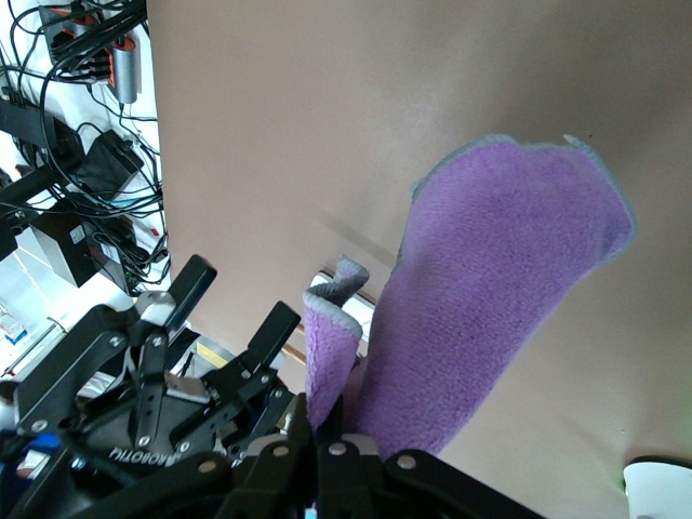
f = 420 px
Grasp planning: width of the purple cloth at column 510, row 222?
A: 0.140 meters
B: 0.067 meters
B
